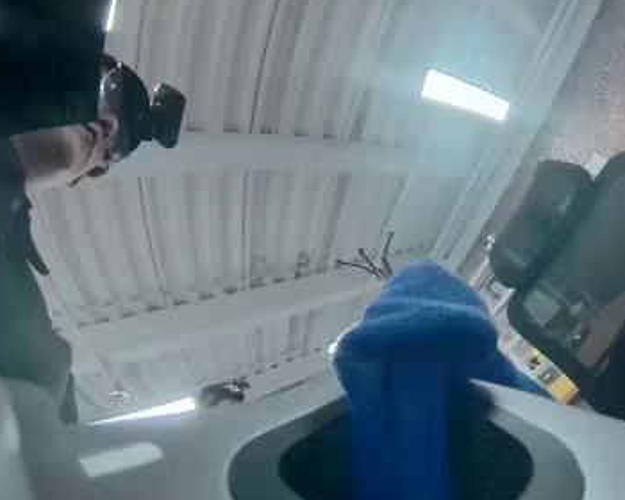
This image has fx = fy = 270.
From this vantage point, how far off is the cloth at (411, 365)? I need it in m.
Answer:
0.079 m
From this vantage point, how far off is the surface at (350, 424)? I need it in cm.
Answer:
8.0 cm
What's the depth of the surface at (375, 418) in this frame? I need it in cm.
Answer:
7.7 cm
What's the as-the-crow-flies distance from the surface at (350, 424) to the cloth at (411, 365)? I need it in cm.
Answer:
2.8 cm
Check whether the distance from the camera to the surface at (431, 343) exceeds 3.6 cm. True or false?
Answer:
true
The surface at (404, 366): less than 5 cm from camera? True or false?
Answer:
false
